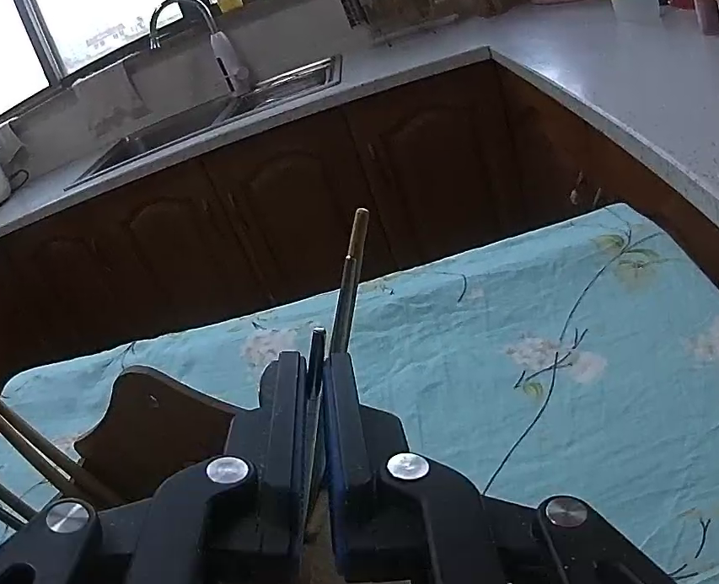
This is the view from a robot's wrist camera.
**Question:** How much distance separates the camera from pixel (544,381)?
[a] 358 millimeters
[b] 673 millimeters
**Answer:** a

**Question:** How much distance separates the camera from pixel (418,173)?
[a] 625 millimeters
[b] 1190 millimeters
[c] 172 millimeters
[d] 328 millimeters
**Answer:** b

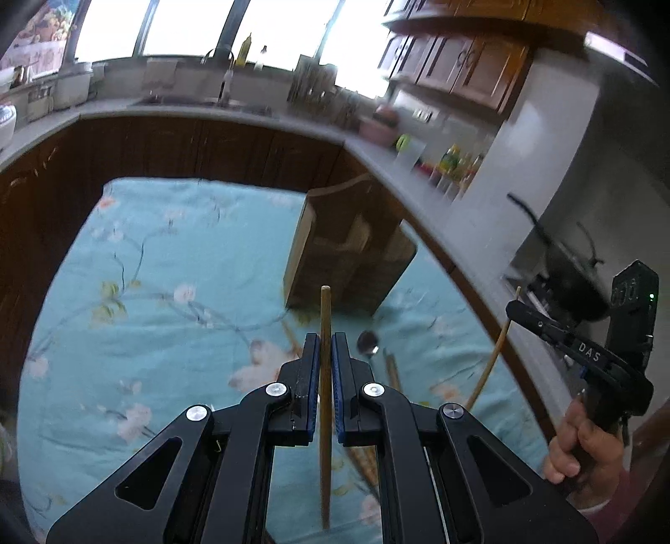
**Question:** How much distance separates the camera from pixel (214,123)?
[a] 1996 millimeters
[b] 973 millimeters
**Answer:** b

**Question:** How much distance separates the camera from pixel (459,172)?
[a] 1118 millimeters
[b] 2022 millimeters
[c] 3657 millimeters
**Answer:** a

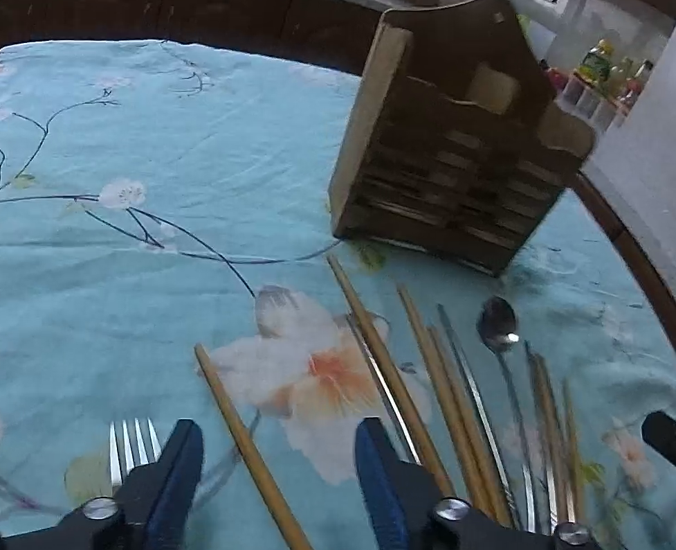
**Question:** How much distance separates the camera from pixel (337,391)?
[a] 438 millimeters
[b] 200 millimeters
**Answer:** b

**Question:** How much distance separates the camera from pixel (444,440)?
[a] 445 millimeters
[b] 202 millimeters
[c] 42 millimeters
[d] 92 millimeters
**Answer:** b

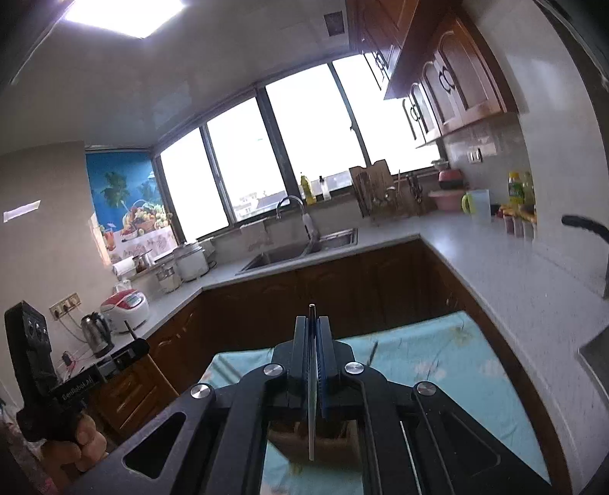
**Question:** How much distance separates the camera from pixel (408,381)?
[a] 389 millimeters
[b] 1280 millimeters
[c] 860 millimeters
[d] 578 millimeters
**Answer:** a

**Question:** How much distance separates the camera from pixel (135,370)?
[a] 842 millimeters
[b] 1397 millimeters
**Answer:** a

